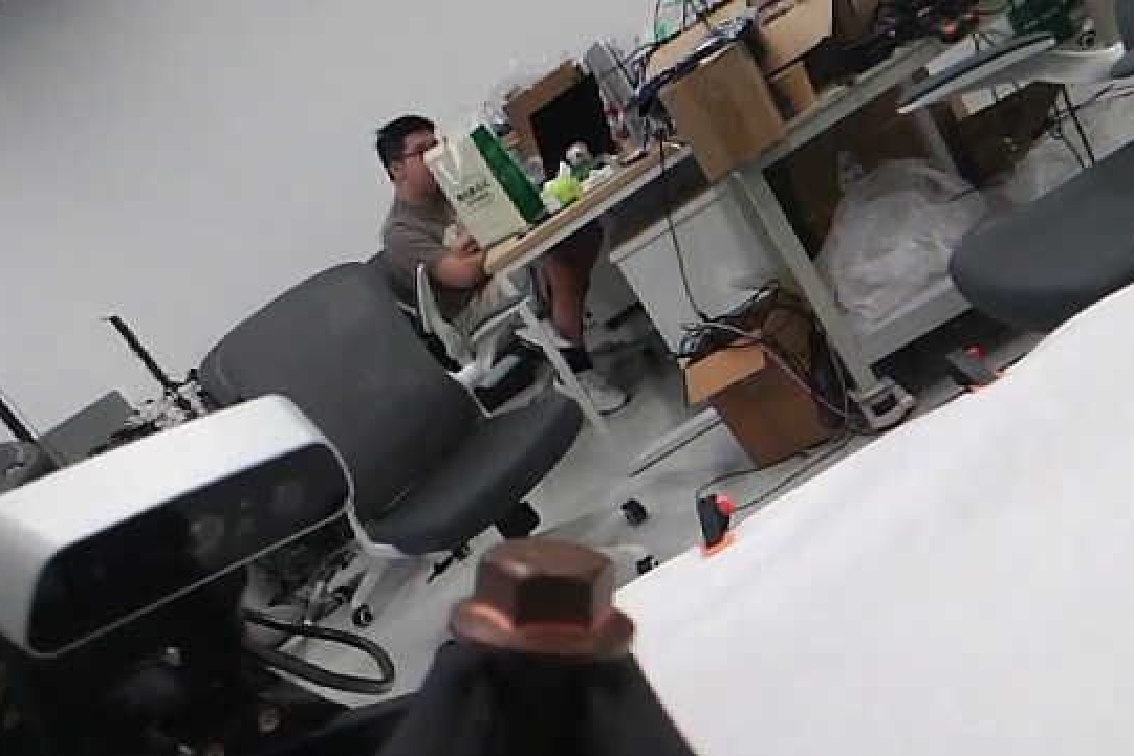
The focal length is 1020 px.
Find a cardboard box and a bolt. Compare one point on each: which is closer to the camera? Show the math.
Cardboard box: pixel (724, 109), depth ~ 183.7 cm
Bolt: pixel (541, 597), depth ~ 9.9 cm
Depths: 9.9 < 183.7
Closer: bolt
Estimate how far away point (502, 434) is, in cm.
229.1
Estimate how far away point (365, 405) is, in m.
2.309
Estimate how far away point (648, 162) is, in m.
2.381
